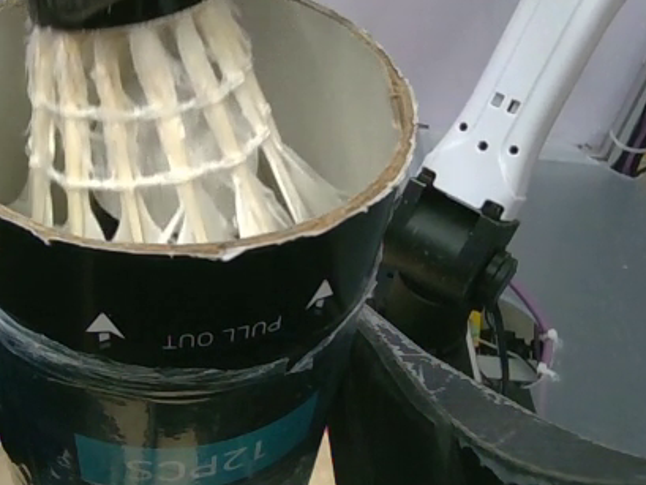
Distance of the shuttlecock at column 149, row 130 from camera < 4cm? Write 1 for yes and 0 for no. 0
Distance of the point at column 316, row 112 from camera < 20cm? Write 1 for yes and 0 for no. 1
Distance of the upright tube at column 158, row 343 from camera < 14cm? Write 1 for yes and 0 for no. 1
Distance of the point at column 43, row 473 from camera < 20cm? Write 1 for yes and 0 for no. 1
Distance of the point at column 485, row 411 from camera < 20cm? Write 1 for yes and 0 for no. 1
